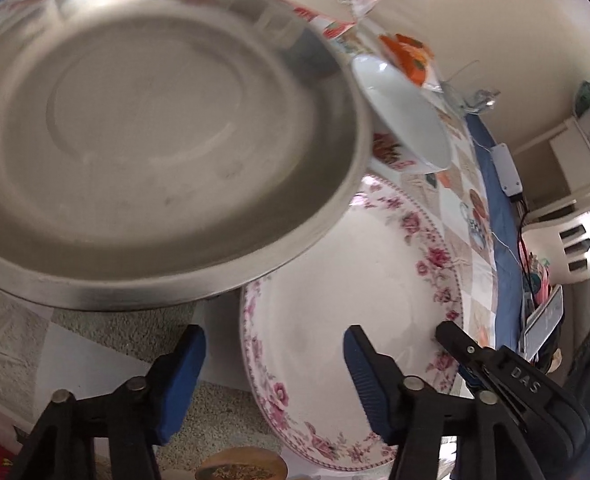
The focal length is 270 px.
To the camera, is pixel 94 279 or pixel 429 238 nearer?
pixel 94 279

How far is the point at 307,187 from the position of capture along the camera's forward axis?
121 mm

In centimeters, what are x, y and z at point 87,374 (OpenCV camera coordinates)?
(-9.4, 6.0, 8.6)

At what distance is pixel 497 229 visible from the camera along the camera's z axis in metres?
0.359

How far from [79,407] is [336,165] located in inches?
5.46

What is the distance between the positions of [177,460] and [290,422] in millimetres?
61

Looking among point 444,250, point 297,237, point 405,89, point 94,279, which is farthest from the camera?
point 405,89

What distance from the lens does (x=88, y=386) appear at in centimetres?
8.4

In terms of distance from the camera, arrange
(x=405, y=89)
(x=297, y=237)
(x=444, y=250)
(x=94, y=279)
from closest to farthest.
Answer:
1. (x=94, y=279)
2. (x=297, y=237)
3. (x=444, y=250)
4. (x=405, y=89)

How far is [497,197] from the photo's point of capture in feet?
1.326

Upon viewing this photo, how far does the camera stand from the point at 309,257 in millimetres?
155

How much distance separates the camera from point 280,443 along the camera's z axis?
11.8cm

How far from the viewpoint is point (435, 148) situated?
21.0 centimetres

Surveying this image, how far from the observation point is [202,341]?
0.104 metres

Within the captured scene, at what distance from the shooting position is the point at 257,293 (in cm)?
12.3

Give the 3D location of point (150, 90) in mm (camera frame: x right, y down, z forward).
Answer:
(-74, -82, 115)

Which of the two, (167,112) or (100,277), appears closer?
(100,277)

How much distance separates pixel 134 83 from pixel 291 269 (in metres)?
0.136

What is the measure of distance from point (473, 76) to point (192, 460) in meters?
0.655

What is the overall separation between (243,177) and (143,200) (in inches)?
1.88

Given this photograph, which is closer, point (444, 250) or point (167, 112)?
point (167, 112)

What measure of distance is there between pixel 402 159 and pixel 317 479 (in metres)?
0.218

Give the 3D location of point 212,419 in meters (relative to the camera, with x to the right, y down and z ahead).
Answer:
(-0.038, 0.086, 0.107)
